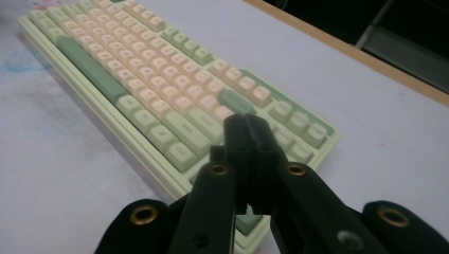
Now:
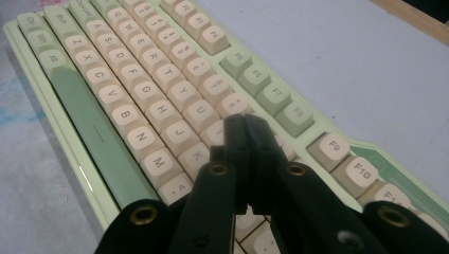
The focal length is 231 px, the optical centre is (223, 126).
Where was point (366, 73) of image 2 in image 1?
[259, 49]
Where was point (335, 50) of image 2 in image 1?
[240, 37]
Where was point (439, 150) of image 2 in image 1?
[297, 84]
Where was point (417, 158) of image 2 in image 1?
[283, 87]
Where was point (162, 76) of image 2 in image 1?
[126, 40]
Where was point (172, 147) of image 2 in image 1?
[132, 69]
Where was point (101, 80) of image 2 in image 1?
[88, 41]
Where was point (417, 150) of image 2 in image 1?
[284, 84]
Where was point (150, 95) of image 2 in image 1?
[119, 48]
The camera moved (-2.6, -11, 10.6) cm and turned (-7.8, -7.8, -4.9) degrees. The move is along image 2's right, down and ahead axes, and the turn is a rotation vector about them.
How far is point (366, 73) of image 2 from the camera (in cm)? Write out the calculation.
Same point in image 1: (259, 49)
Lens distortion: small
Corrected for the turn = (259, 49) rotated by (7.8, 7.8, 4.9) degrees = (304, 14)
Parallax in x = 304 - 366 = -62 px
Pixels from centre = 304 - 223 = 81 px
Depth = (focal length * move right - pixels from centre * move ahead) / parallax = (231 * (-2.6) - 81 * 10.6) / (-62) = (-600.6 - 858.6) / (-62) = -1459.2 / (-62) = 23.5 cm
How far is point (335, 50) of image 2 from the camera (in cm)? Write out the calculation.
Same point in image 1: (240, 37)
Lens distortion: small
Corrected for the turn = (240, 37) rotated by (7.8, 7.8, 4.9) degrees = (284, -1)
Parallax in x = 284 - 335 = -51 px
Pixels from centre = 284 - 223 = 61 px
Depth = (focal length * move right - pixels from centre * move ahead) / parallax = (231 * (-2.6) - 61 * 10.6) / (-51) = (-600.6 - 646.6) / (-51) = -1247.2 / (-51) = 24.5 cm
